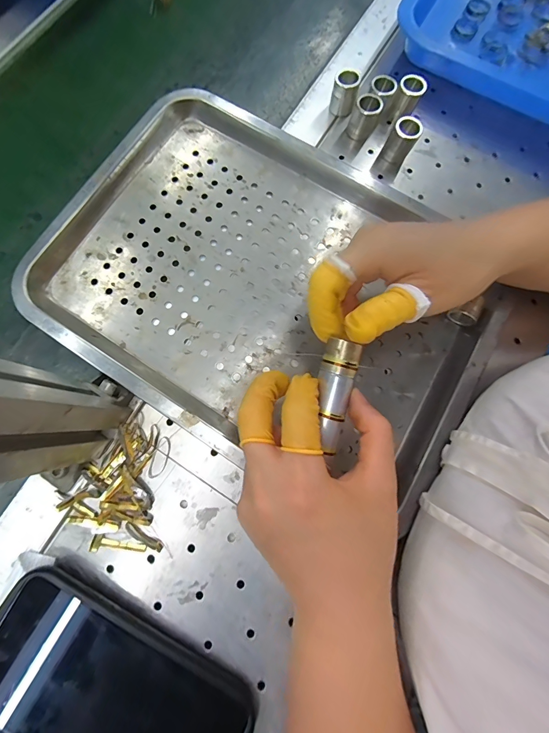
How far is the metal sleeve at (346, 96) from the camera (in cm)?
32.3
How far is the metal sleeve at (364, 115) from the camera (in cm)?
31.8
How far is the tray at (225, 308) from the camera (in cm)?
28.8
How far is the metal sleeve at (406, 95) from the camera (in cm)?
32.0
